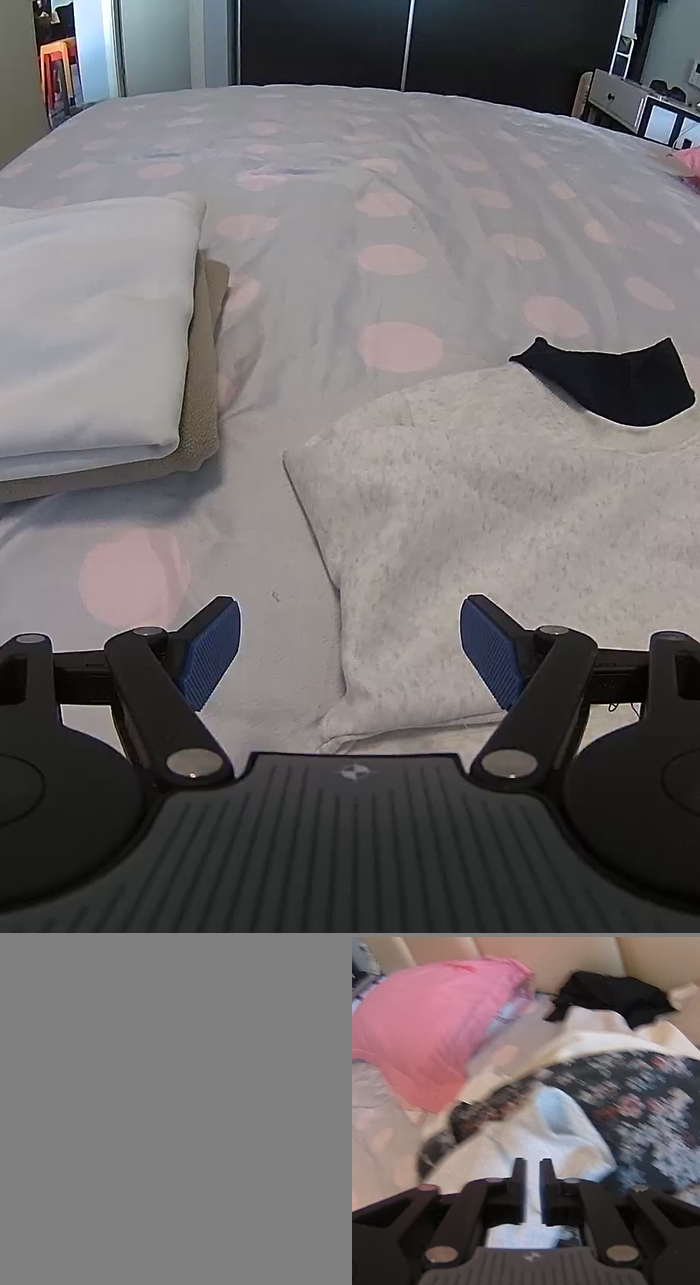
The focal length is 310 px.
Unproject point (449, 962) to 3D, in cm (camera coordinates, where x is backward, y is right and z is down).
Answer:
(-78.5, -22.0, -41.7)

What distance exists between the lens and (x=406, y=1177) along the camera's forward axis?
1.896 ft

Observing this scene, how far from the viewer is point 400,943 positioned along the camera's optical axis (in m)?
1.075

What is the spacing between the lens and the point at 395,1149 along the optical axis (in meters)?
0.645

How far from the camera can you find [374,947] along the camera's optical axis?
4.051ft

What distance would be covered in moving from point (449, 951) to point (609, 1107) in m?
0.904

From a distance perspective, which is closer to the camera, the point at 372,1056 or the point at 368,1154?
the point at 368,1154

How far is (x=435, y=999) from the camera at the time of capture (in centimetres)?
71.8

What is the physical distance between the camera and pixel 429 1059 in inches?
27.12

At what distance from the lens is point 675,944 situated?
1.452 ft

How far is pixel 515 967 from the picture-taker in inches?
29.14

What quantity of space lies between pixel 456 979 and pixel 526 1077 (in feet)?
1.717

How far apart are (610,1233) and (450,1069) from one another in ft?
2.180

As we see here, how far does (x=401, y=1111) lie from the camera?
28.73 inches

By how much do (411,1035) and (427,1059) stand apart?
0.091 meters

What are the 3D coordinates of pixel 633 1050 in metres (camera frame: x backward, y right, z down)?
(-0.290, 0.106, -0.060)

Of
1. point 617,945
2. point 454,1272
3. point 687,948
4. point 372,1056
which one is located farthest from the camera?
point 372,1056

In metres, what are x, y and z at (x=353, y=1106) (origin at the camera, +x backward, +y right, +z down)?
(-0.864, -0.545, -0.009)

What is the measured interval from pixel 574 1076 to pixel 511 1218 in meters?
0.213

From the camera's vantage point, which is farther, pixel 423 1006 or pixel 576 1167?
pixel 423 1006

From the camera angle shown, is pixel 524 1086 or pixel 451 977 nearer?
pixel 524 1086

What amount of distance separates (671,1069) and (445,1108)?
0.482m

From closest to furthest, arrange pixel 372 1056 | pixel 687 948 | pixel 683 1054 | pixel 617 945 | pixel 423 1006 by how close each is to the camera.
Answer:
pixel 683 1054 → pixel 687 948 → pixel 617 945 → pixel 423 1006 → pixel 372 1056
